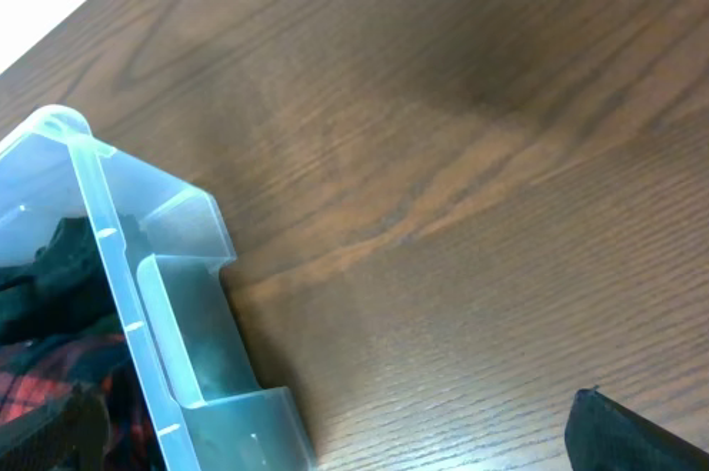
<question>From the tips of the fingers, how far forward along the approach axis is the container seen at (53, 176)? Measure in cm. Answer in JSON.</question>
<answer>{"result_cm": 19.2}</answer>
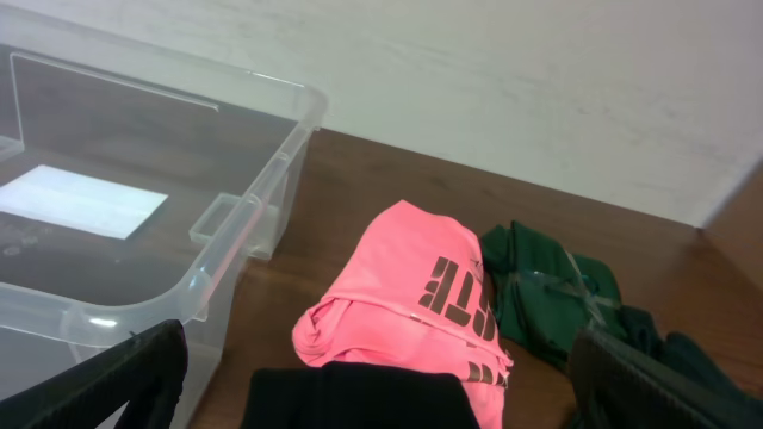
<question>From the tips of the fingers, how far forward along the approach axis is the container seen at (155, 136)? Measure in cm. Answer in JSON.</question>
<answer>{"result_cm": 30.0}</answer>
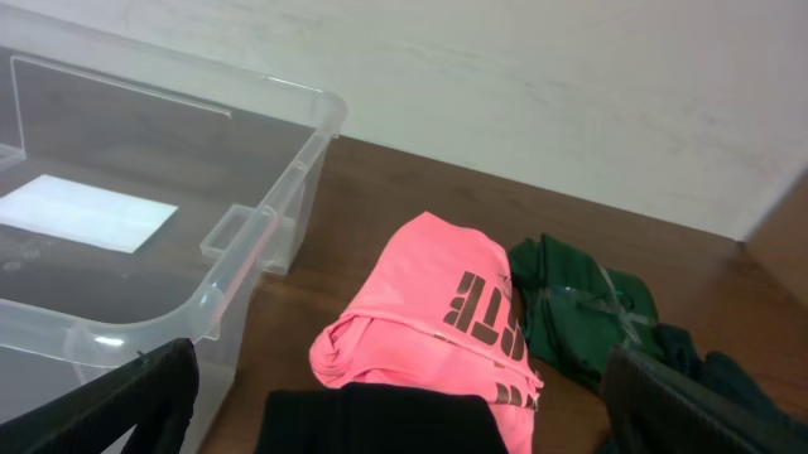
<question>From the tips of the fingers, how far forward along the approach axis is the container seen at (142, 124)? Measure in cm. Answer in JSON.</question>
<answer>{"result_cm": 29.9}</answer>
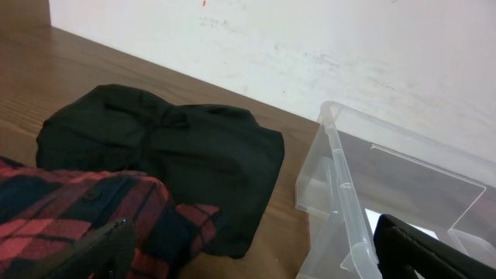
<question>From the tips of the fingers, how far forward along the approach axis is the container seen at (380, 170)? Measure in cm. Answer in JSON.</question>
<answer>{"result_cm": 26.7}</answer>
